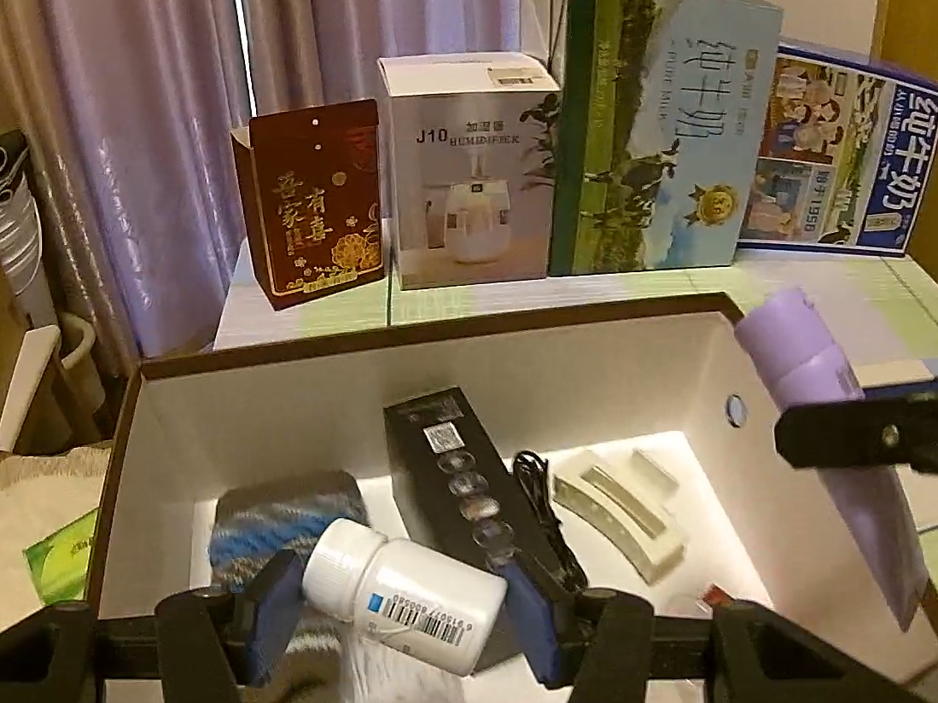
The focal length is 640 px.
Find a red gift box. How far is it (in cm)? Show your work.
Position in the image: (321, 202)
Edge pixels: (243, 216), (380, 195)
Size in pixels = √((380 - 243)² + (216 - 195)²) = 139 px
True size ≈ 11.6 cm
Distance = focal length × true size / size in pixels = 640 × 11.6 / 139 = 53.4 cm
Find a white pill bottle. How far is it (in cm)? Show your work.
Position in the image: (410, 590)
Edge pixels: (310, 556), (492, 632)
Size in pixels = √((492 - 310)² + (632 - 556)²) = 197 px
True size ≈ 4.6 cm
Distance = focal length × true size / size in pixels = 640 × 4.6 / 197 = 14.9 cm
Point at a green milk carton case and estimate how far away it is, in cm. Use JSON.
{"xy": [654, 125], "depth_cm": 46.4}
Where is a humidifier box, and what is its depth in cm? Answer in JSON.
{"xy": [470, 177], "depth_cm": 48.7}
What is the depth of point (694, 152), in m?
0.48
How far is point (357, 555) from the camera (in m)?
0.14
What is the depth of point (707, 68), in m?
0.43
